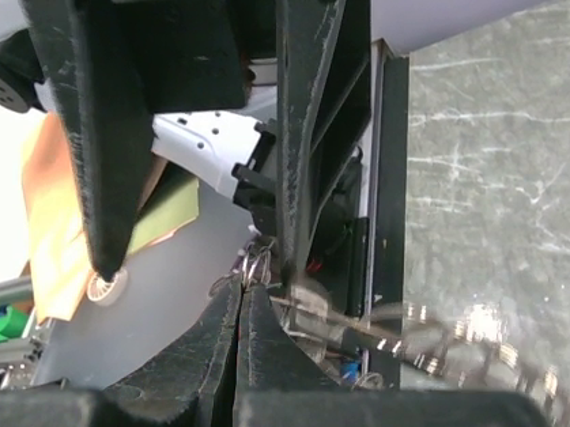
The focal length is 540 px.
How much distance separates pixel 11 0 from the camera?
360mm

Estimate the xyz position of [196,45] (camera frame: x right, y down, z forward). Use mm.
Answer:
(-31, -58, 185)

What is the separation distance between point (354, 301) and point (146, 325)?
11.20 inches

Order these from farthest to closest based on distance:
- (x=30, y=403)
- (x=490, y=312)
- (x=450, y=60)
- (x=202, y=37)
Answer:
(x=450, y=60) > (x=490, y=312) > (x=202, y=37) > (x=30, y=403)

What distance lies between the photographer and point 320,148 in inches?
7.12

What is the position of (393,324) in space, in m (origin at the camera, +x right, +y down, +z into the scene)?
(0.097, 0.100, 0.483)

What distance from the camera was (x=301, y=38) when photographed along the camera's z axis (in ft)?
0.463

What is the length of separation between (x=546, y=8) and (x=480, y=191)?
9.42 inches

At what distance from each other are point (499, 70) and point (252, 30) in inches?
18.58

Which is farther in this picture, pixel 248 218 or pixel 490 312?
pixel 248 218

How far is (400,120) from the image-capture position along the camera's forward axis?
62.4cm

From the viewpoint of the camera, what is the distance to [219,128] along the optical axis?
472mm

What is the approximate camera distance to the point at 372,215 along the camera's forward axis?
0.568 meters

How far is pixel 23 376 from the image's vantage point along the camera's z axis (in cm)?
74.5

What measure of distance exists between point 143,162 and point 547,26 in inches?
21.26

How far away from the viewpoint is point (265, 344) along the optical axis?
9.6cm

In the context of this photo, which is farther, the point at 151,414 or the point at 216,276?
the point at 216,276

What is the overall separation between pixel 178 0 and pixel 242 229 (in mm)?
494

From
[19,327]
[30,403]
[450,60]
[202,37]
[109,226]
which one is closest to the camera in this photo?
[30,403]

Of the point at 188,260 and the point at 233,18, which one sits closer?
the point at 233,18

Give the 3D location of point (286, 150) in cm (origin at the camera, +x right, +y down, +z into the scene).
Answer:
(0.0, -1.7, 14.8)

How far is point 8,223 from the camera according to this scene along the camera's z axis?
3.469 feet

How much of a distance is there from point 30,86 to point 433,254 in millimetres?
386
